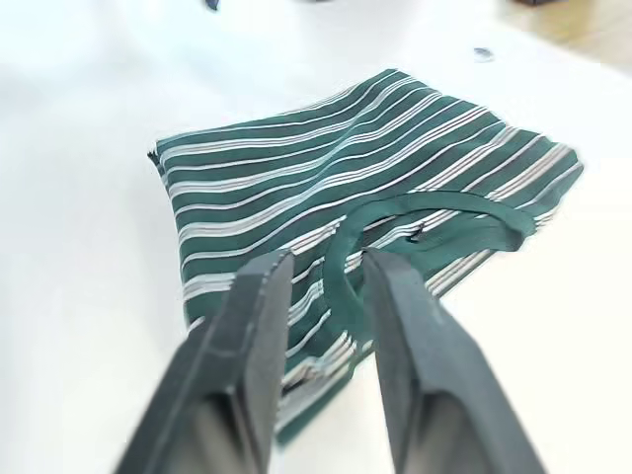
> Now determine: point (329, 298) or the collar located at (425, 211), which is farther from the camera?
the collar located at (425, 211)
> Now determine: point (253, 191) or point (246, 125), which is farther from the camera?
point (246, 125)
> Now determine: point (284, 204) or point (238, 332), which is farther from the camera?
point (284, 204)
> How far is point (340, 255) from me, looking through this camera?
0.192 m
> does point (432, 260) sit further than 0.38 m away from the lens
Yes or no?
no
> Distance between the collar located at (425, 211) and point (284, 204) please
0.099 m
